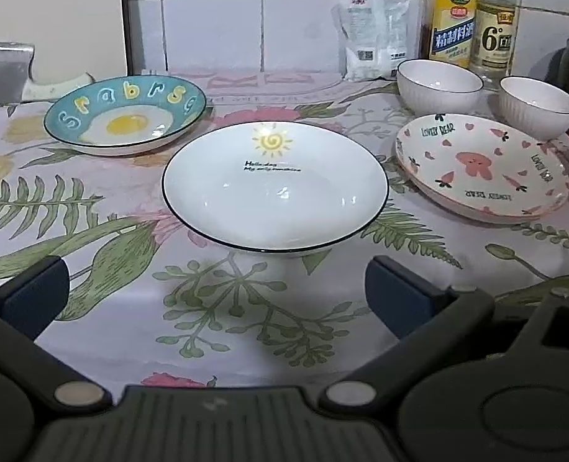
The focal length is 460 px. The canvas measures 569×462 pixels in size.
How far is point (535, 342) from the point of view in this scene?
76 millimetres

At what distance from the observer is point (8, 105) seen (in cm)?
57.8

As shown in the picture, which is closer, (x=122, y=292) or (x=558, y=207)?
(x=122, y=292)

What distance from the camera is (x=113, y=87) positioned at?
0.584 meters

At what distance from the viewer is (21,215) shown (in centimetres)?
40.5

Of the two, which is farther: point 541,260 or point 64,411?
point 541,260

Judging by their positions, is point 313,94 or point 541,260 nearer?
point 541,260

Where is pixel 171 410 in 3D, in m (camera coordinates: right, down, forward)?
(-0.015, 0.026, 0.060)

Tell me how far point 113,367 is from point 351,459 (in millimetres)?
326

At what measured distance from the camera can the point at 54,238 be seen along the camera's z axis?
38.4 cm

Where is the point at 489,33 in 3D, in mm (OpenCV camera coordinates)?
(338, -294, 640)

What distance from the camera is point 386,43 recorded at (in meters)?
0.650

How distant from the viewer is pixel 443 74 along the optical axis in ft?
1.982

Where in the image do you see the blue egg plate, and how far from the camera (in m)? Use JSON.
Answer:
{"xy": [127, 117], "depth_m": 0.554}

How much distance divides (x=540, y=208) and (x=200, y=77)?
507 mm

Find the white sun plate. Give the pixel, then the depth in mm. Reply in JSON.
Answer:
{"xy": [276, 191], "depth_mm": 451}

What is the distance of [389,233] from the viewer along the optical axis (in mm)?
412

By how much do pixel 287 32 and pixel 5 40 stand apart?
0.441 meters

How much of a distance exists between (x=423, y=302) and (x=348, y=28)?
2.014 ft
